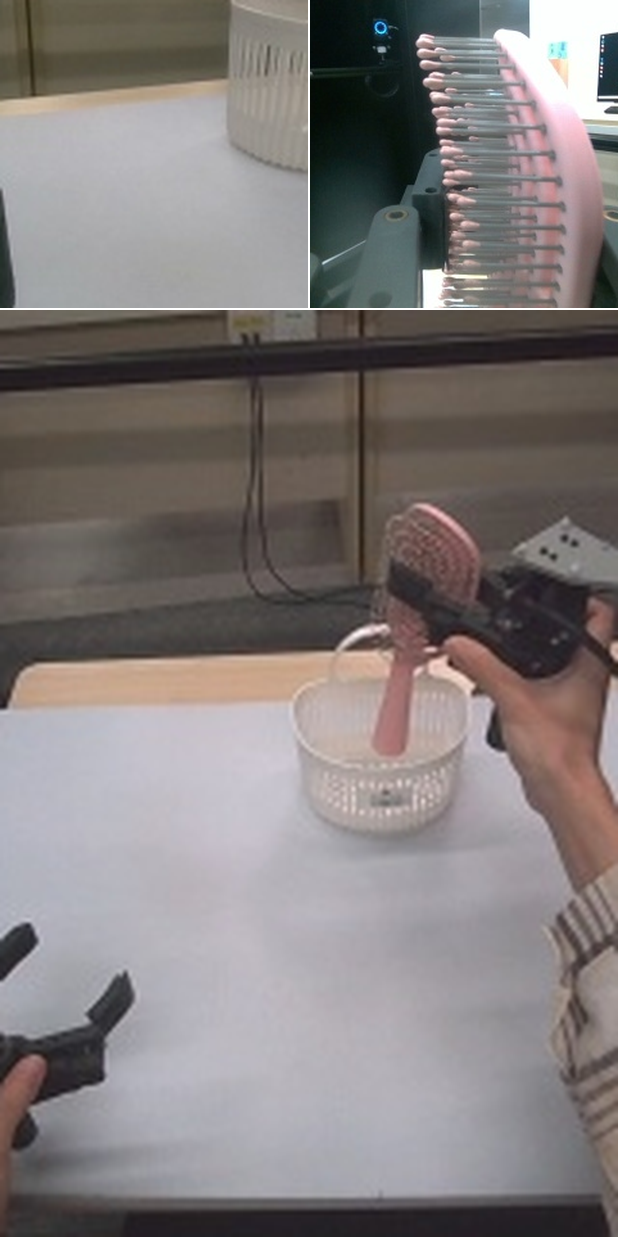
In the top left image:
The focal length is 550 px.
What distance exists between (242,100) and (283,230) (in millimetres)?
108

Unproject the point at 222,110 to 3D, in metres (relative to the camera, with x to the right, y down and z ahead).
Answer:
(0.059, -0.036, 0.462)

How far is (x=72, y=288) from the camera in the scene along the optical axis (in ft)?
0.830

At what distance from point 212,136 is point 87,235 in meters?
0.156

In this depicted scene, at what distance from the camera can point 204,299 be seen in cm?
24.7

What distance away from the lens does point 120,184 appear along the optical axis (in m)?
0.344

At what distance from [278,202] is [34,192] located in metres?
0.145

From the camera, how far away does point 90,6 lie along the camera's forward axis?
5.031ft

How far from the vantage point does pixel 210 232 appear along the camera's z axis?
0.296m

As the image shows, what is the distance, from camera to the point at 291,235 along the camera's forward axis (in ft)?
0.970

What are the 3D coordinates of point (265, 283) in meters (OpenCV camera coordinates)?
(0.054, 0.062, 0.257)

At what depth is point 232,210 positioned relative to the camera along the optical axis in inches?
12.56

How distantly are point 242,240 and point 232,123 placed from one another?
0.123 metres

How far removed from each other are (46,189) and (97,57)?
130.0 cm

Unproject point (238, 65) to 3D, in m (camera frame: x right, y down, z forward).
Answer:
(0.058, -0.060, 0.372)

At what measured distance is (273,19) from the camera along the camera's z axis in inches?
13.05

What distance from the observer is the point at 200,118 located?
1.464ft

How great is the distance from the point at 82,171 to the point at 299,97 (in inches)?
5.71
